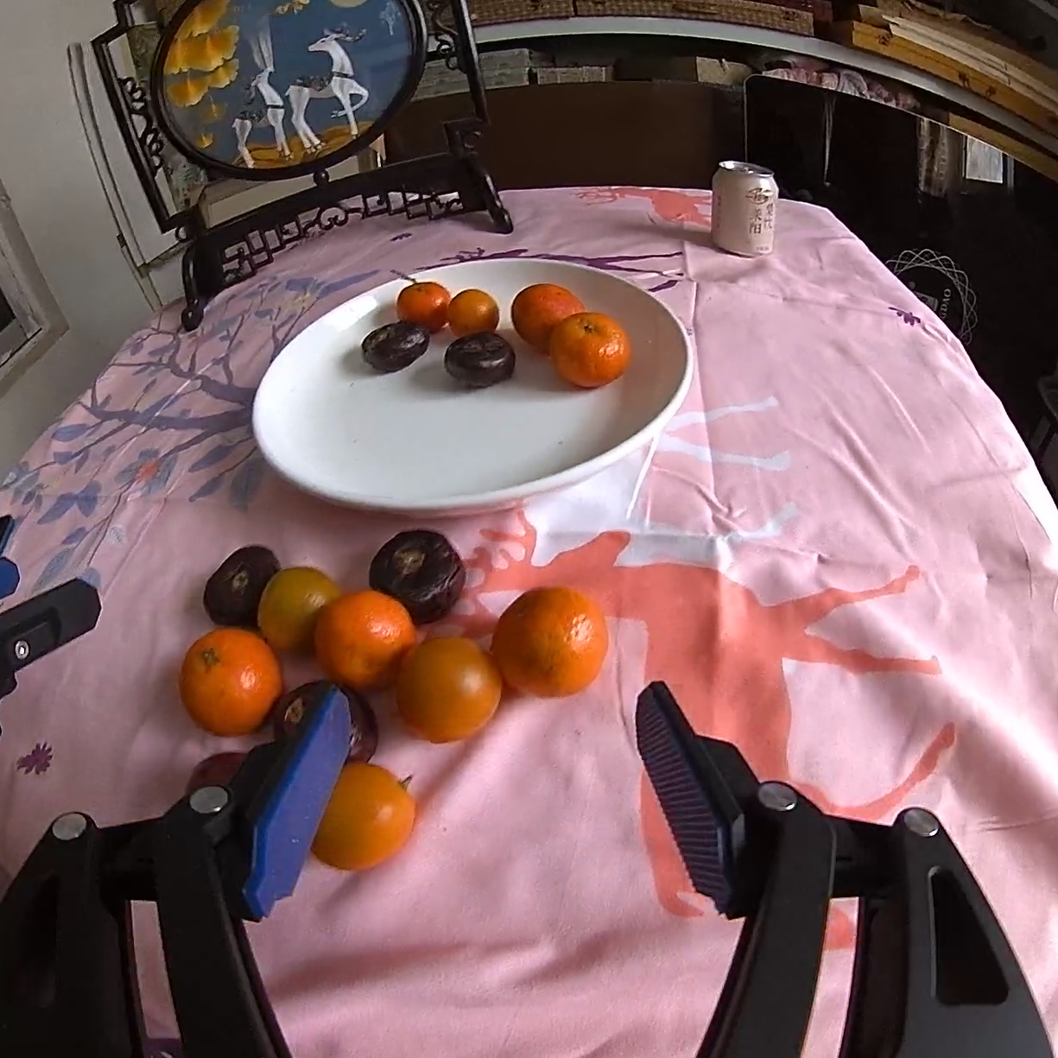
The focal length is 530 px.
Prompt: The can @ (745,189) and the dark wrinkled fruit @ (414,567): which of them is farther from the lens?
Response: can

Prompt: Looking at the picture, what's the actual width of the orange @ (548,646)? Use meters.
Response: 0.039

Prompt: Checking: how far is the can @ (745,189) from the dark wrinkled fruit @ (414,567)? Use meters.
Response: 0.444

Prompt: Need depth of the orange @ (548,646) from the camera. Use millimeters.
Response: 168

